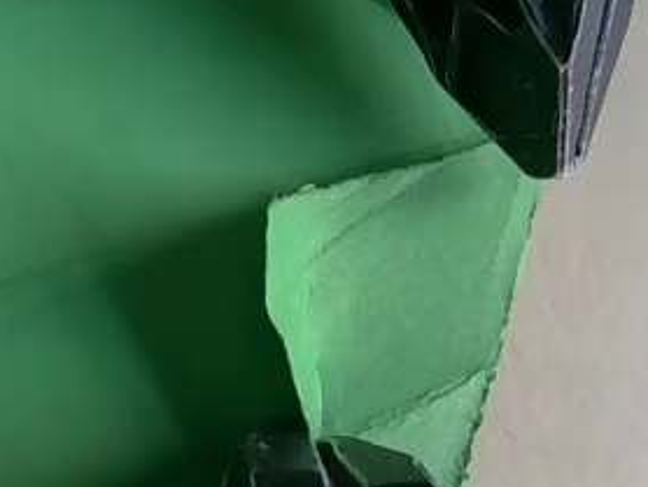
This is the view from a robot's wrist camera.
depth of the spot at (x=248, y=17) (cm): 11.9
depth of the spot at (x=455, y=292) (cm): 12.5
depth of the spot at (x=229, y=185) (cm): 10.9
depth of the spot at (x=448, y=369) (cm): 12.0
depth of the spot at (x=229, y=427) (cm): 9.9
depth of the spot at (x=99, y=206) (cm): 9.9
